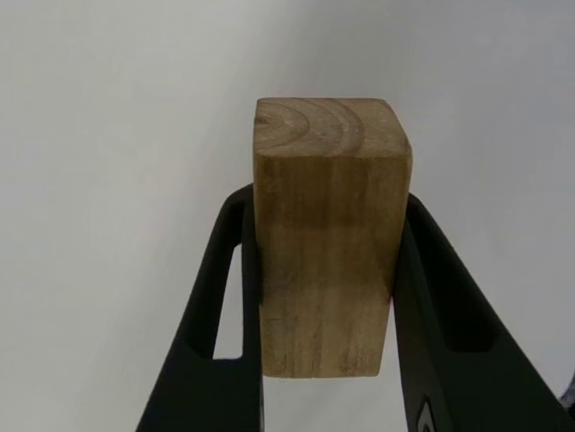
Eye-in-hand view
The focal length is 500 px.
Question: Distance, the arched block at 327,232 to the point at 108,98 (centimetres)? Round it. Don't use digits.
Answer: Sixteen centimetres.

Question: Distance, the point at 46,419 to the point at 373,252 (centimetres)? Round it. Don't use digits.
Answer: Thirty-three centimetres.

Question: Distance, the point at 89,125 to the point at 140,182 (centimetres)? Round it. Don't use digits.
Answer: Four centimetres.

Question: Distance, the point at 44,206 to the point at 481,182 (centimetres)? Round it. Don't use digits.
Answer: Twenty-two centimetres.

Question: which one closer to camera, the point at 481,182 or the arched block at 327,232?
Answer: The arched block at 327,232.

